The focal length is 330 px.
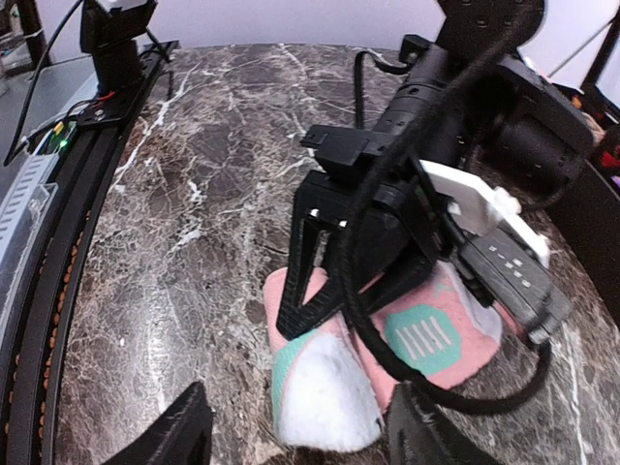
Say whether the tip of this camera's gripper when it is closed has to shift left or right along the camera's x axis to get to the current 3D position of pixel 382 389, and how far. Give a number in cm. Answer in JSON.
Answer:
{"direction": "right", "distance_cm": 4.2}

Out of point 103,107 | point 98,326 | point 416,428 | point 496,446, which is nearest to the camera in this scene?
point 416,428

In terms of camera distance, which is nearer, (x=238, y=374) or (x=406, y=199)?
(x=406, y=199)

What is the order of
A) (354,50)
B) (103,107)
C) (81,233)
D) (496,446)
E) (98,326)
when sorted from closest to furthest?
(496,446), (98,326), (81,233), (103,107), (354,50)

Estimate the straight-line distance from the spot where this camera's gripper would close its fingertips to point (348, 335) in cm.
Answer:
7.1

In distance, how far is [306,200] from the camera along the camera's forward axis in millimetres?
170

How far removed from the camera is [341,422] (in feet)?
0.378

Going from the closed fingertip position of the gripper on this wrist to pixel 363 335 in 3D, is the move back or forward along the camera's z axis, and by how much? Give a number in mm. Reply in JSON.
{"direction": "forward", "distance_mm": 19}

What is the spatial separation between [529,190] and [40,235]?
0.368 meters

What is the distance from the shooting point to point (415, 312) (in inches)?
7.51

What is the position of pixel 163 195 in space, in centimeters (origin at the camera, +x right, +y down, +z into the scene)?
(-11.5, -3.2, 25.9)

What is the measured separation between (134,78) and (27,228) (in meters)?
0.245

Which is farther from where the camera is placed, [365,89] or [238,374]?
[365,89]

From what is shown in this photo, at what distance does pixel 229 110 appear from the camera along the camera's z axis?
0.352m

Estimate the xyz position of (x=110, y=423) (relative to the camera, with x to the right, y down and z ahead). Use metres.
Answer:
(-0.107, 0.107, 0.144)

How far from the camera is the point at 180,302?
0.199m

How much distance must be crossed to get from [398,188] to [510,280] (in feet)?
0.198

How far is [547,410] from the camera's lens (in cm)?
15.8

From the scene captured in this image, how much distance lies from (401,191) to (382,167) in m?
0.020

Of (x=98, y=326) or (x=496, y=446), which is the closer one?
(x=496, y=446)

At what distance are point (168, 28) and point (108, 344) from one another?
0.583m

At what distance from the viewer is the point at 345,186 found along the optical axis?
0.162m

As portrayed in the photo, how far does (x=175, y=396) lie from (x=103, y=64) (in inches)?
14.99

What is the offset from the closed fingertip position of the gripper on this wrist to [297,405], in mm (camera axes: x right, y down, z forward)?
(-2, 18, 28)

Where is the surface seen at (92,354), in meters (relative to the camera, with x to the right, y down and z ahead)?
(-0.129, 0.075, 0.169)

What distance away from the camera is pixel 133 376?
0.164 meters

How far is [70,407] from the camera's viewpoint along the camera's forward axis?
14.4cm
